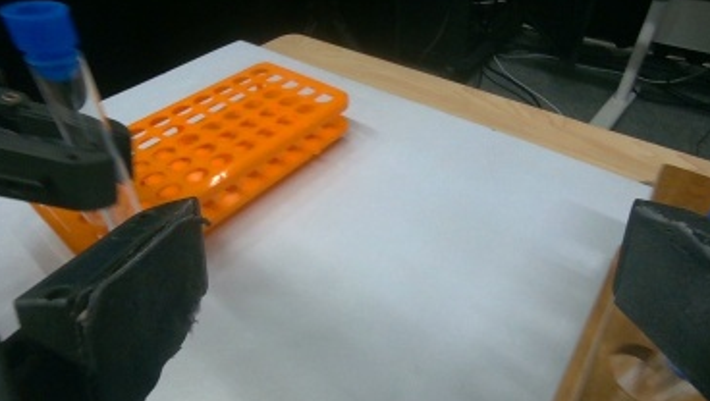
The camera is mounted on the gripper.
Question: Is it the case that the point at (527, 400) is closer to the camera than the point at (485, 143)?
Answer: Yes.

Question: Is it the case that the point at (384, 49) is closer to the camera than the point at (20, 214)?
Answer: No.

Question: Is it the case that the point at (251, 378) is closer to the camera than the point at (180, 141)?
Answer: Yes.

